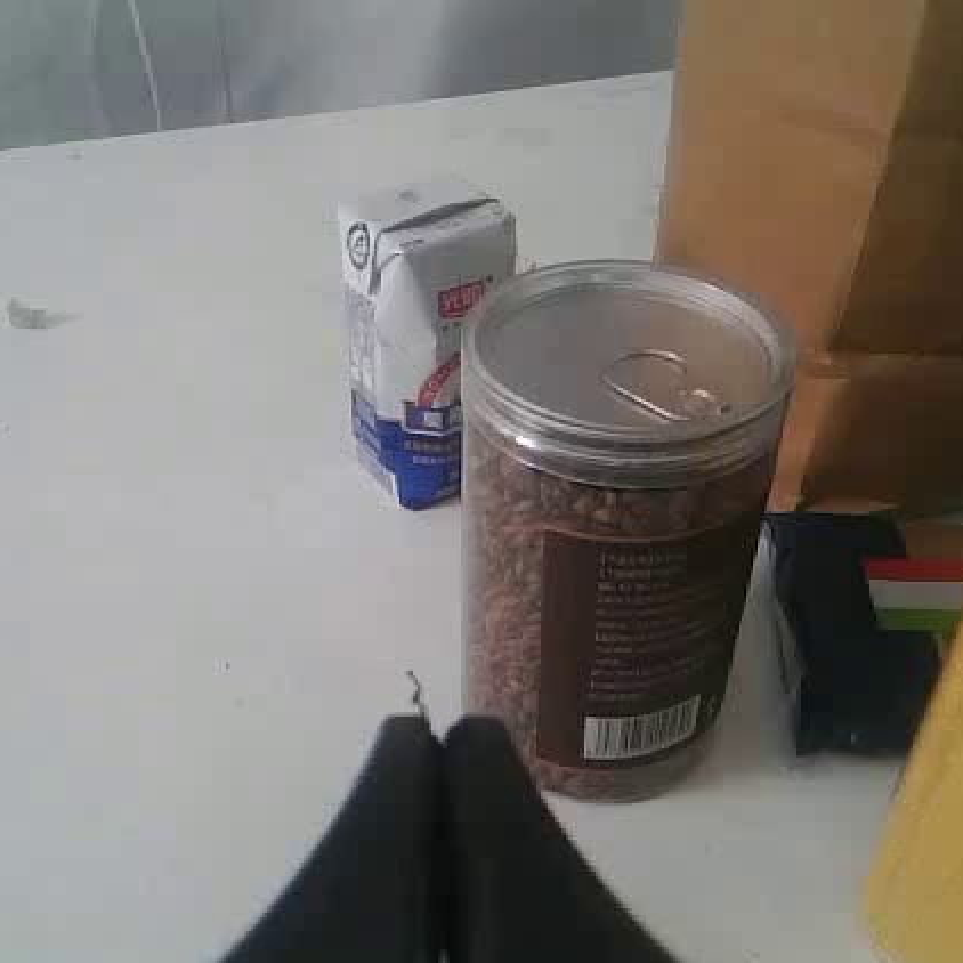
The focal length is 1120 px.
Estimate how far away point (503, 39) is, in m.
0.764
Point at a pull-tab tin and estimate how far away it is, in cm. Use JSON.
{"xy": [626, 537], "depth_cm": 24.0}
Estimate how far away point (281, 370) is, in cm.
47.3
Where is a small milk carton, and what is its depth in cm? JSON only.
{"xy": [421, 332], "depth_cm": 35.2}
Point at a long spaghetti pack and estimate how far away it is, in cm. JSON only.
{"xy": [854, 651], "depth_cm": 31.0}
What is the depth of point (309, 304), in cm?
51.7
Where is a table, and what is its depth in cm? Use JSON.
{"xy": [46, 642], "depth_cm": 35.0}
